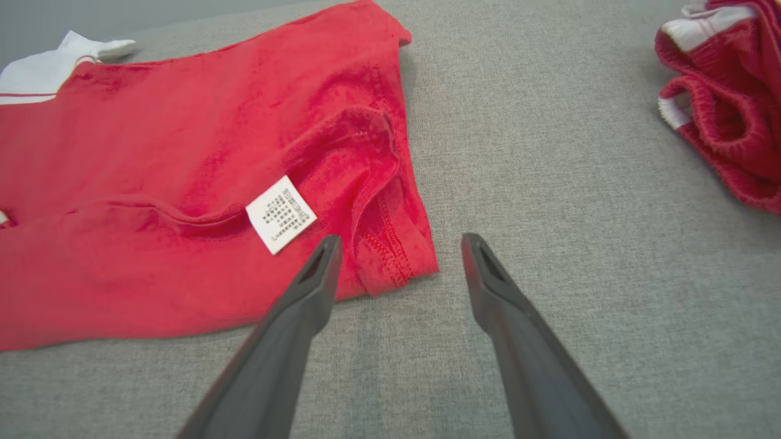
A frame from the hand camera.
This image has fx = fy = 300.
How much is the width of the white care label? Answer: 1.1in
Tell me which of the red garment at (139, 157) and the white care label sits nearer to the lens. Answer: The white care label
